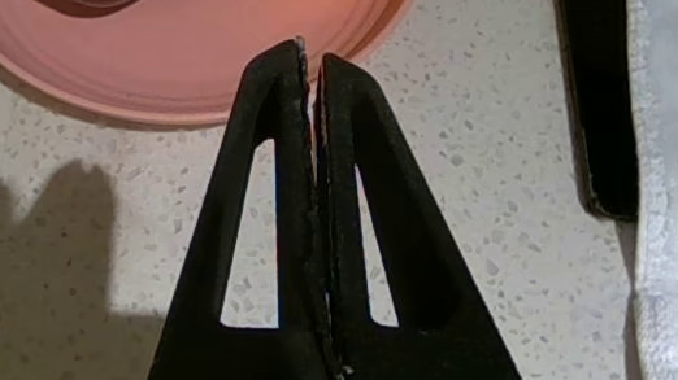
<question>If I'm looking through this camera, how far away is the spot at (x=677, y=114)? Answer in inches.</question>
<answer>approximately 13.4 in</answer>
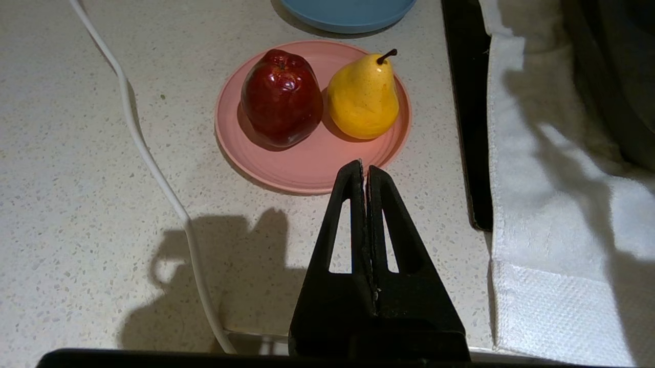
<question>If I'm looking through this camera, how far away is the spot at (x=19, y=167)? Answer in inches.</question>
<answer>approximately 12.5 in</answer>
